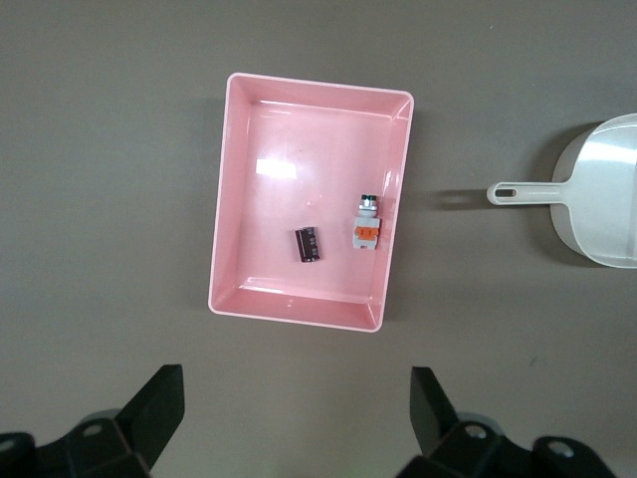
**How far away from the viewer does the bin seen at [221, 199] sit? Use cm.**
51.6 cm.

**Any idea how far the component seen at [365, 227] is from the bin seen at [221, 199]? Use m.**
0.212 m.

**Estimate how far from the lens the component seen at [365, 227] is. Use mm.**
579 mm.

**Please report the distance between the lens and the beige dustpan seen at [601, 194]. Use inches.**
23.6 in.

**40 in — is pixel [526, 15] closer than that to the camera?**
Yes.

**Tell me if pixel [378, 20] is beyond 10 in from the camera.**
Yes.

